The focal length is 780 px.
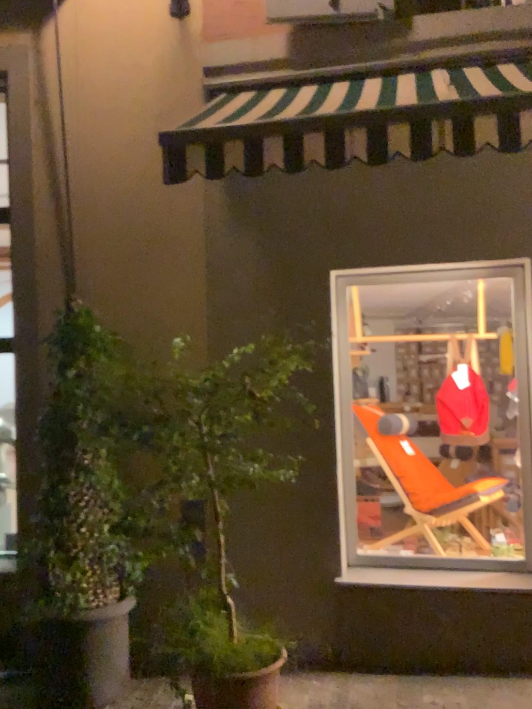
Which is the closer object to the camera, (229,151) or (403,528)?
(229,151)

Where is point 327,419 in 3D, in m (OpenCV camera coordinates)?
(0.36, 0.38, 4.62)

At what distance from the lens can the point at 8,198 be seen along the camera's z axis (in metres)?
4.81

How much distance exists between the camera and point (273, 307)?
457cm

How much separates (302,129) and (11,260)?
93.6 inches

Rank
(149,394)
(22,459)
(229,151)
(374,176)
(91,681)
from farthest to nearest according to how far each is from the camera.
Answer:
1. (22,459)
2. (374,176)
3. (91,681)
4. (149,394)
5. (229,151)

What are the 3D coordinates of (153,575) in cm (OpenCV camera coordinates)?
(-54, 105, 372)

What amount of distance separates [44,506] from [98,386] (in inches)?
37.3

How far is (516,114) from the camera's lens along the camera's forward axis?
10.1ft

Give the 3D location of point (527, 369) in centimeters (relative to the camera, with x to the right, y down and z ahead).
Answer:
(145, 8, 441)

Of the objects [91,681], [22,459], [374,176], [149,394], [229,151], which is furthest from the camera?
[22,459]

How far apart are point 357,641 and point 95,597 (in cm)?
149

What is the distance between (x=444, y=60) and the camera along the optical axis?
416 centimetres

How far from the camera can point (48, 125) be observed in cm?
474

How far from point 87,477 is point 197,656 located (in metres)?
1.03

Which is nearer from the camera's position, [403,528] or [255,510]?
[255,510]

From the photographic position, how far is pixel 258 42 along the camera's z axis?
179 inches

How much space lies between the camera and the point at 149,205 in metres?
4.65

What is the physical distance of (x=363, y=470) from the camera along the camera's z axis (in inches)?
189

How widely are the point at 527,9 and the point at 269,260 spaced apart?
204 centimetres

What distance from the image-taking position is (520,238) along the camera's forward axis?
14.2 ft

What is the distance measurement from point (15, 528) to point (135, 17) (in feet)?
10.4
